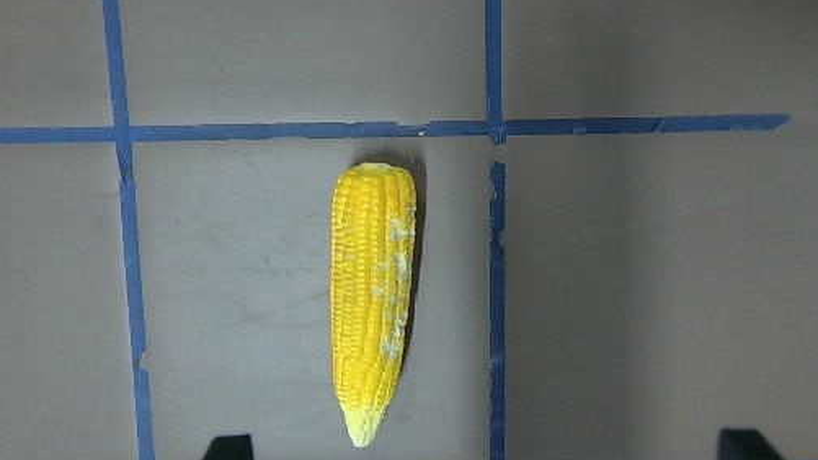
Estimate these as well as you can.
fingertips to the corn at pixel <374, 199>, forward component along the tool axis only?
about 11.4 in
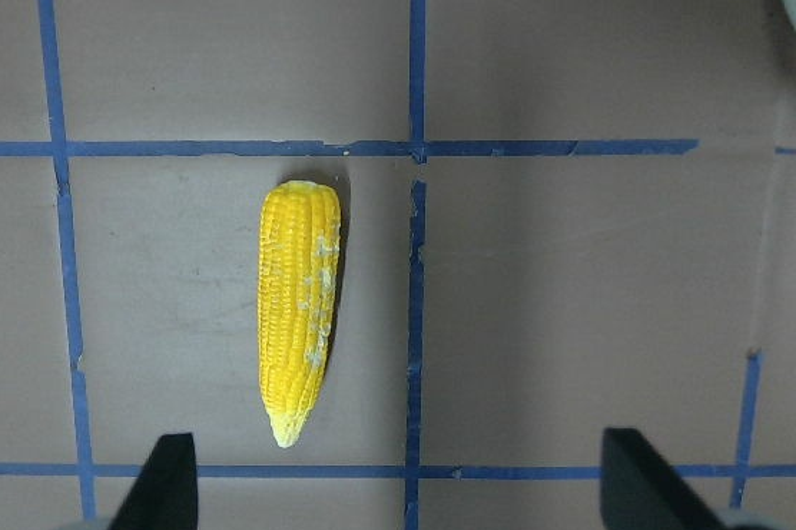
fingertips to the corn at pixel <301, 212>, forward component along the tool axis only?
about 9.8 in
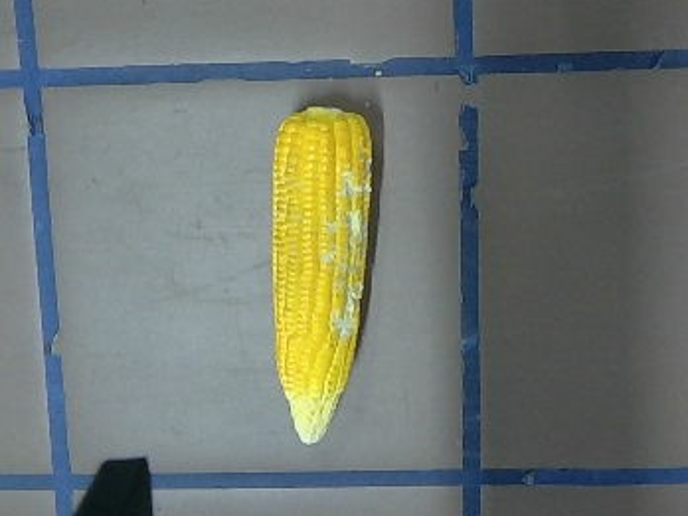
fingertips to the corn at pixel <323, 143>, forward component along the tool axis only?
about 11.9 in
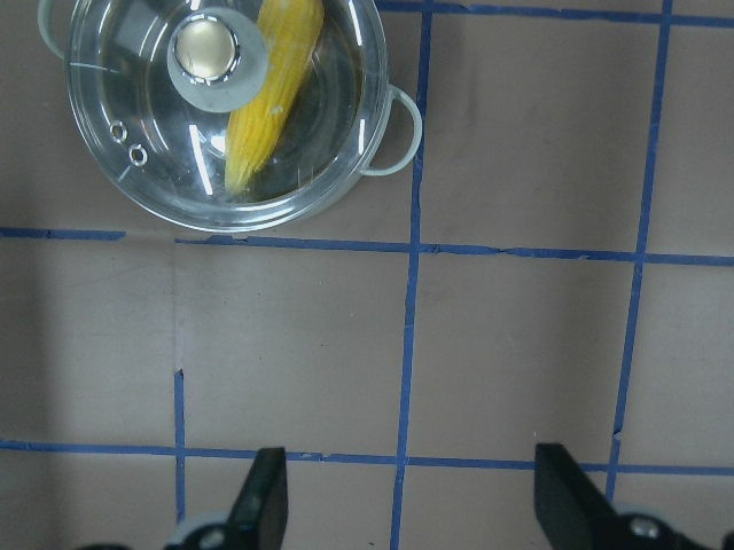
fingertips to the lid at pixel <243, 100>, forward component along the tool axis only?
about 8.7 in
